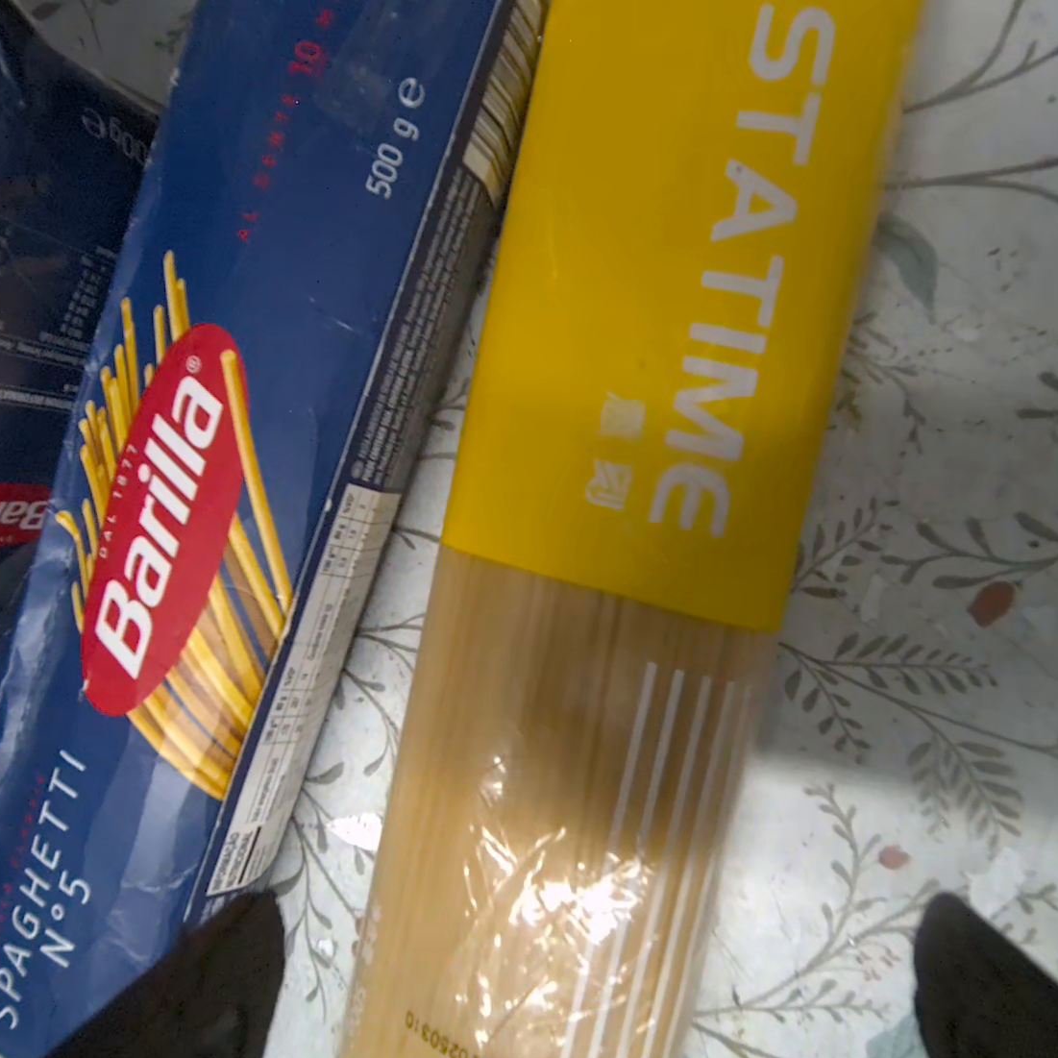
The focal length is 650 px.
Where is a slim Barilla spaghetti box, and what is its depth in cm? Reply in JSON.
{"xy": [320, 198], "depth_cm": 13.2}
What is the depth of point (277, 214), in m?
0.132
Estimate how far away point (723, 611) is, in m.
0.131
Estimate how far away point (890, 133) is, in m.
0.131
